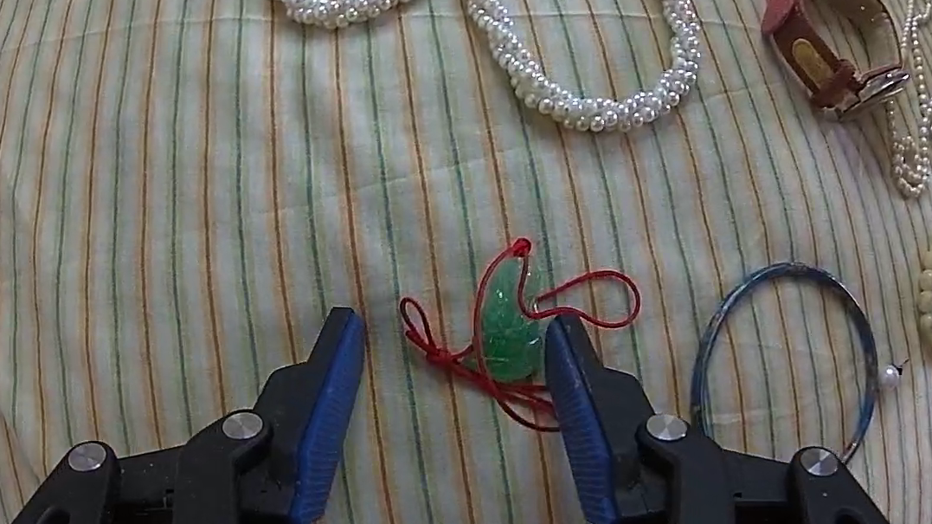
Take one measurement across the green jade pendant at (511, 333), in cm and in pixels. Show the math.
True span ≈ 2.9 cm
Endpoints: (511, 258), (511, 381)
Apparent span = 381 − 258 = 123 px
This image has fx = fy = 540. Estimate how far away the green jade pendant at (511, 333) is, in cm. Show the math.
Depth = focal length × true span ÷ apparent span = 540 × 2.9 ÷ 123 = 12.7 cm
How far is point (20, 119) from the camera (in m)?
0.122
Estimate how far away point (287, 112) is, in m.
0.130
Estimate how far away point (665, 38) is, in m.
0.146
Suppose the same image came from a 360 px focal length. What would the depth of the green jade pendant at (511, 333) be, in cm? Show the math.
Depth = focal length × true span ÷ apparent span = 360 × 2.9 ÷ 123 = 8.5 cm
